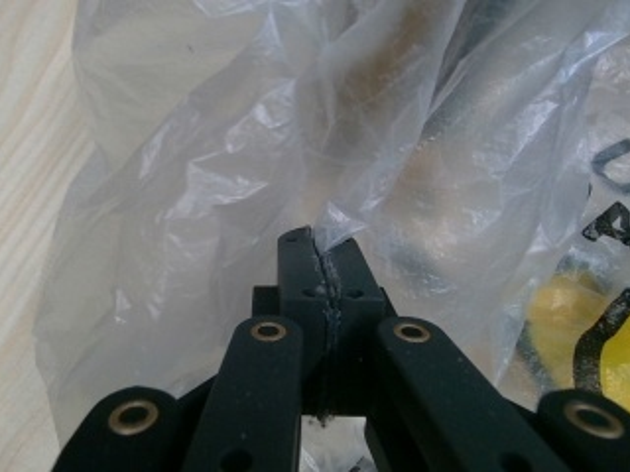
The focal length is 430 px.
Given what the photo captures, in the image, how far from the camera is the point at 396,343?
7.2 cm

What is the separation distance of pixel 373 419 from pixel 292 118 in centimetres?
11.7

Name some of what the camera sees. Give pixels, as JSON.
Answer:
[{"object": "crinkled clear plastic bag", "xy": [252, 166]}]

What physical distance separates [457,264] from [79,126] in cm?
16.7

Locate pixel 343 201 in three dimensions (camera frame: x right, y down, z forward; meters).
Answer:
(0.008, -0.010, 0.129)

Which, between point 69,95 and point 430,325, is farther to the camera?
point 69,95

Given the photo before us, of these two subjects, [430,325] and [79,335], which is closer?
[430,325]

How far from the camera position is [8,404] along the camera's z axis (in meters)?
0.139

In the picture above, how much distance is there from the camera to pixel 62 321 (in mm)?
151

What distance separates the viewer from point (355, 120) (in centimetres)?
14.4

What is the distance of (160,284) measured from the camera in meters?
0.160

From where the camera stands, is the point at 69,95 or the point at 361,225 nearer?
the point at 361,225

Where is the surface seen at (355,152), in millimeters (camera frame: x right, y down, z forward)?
(13, -27, 141)

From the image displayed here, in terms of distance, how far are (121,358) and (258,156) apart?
0.092 m

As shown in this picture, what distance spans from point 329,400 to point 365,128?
0.294 ft

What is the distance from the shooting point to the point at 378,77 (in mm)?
143

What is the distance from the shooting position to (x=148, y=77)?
0.633 feet

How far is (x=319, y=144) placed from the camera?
15.1 cm
